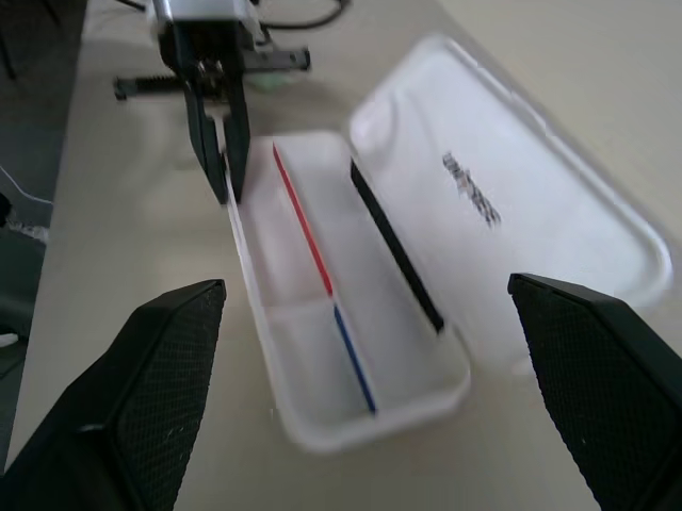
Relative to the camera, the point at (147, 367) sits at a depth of 0.062 metres.
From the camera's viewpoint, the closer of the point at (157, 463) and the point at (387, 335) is the point at (157, 463).
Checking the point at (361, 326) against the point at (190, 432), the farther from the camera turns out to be the point at (361, 326).
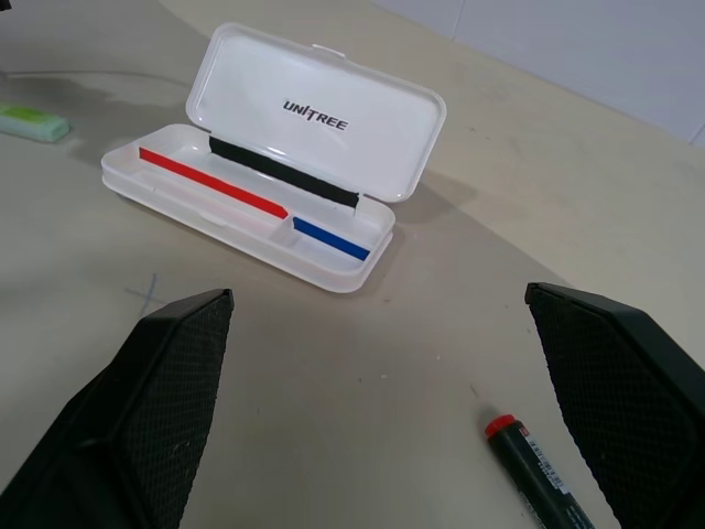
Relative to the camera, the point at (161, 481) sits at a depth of 0.064 metres.
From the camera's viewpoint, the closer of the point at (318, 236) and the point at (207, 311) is the point at (207, 311).
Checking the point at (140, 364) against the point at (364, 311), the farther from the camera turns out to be the point at (364, 311).
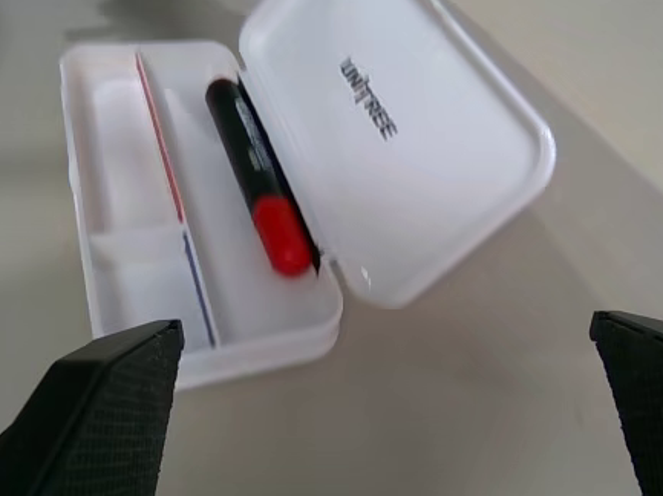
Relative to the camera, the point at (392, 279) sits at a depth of 0.212 metres.
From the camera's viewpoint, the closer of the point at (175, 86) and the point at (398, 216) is the point at (398, 216).
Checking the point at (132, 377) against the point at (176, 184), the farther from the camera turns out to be the point at (176, 184).
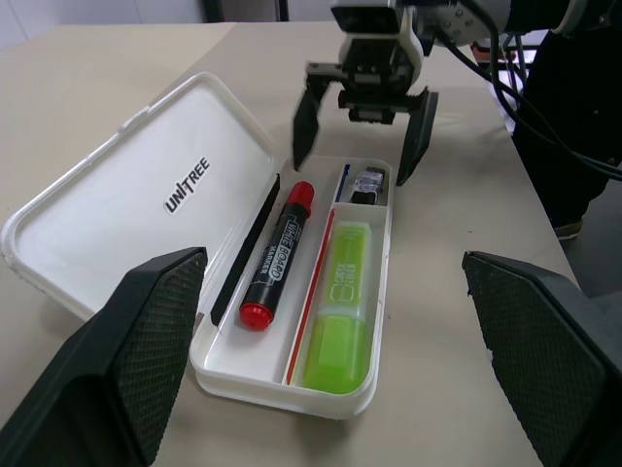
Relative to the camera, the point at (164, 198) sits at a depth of 0.218 metres.
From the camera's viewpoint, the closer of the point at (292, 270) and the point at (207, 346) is the point at (207, 346).
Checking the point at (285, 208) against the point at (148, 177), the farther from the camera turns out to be the point at (285, 208).
